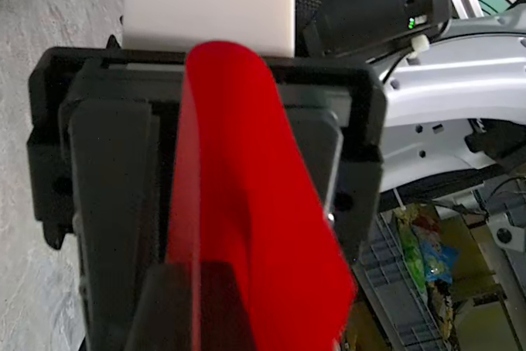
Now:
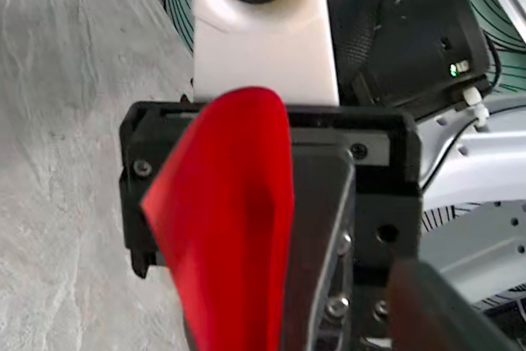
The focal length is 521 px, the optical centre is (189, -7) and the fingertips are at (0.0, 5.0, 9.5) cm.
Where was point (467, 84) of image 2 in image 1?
[418, 33]
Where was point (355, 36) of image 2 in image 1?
out of view
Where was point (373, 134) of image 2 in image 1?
[333, 91]
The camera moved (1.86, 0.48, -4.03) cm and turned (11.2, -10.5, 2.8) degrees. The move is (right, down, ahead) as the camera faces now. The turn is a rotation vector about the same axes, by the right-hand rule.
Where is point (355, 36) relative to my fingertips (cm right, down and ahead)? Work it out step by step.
In image 1: out of view, so can't triangulate
Depth by eye ≈ 24.2 cm
Right of the camera ≈ 7.7 cm
Down from the camera ≈ 1.8 cm
From the fingertips = (right, down, depth) - fingertips = (7.7, 1.8, 24.2) - (0.0, 5.0, 9.5) = (7.7, -3.2, 14.7) cm
Between the fingers? no
